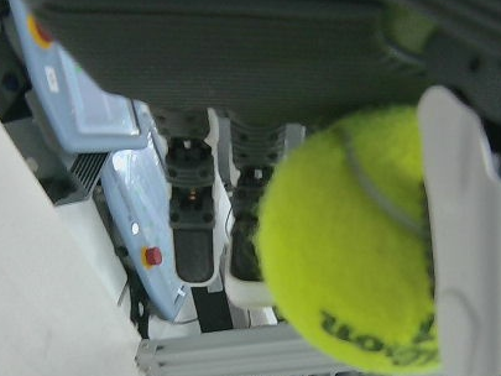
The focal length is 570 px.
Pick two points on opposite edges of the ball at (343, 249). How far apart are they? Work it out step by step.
True span ≈ 4.8 cm
Endpoints: (331, 128), (355, 366)
Span in pixels = √((355 − 331)² + (366 − 128)²) = 239 px
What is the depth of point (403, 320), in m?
0.10
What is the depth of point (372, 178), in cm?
9.6
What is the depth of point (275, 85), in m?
0.09
